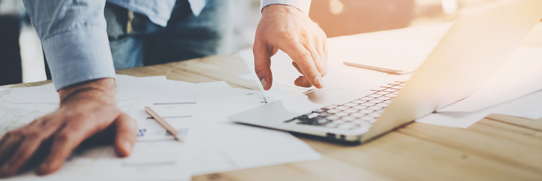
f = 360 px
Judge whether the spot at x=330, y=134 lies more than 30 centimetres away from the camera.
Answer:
yes
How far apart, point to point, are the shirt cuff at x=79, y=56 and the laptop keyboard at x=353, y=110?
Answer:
42.5 centimetres
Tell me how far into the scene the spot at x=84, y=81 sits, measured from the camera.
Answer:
53.1 centimetres
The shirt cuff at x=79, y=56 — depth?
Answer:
55.5 centimetres
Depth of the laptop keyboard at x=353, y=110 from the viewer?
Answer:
49.1 centimetres
